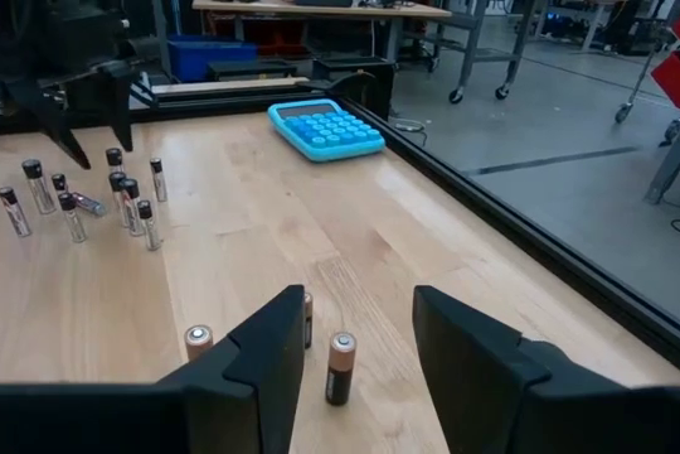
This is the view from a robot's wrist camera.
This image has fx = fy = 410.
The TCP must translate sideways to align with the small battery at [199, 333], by 7.4 cm left.
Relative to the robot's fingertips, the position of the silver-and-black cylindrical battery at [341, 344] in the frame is lower.
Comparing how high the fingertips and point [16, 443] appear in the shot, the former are higher.
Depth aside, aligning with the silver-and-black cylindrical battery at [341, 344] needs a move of 0.1 cm left and 7.3 cm down.
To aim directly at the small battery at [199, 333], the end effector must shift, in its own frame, down.
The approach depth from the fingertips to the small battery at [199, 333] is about 8.0 cm.
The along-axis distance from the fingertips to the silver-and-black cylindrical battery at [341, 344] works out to 7.9 cm.
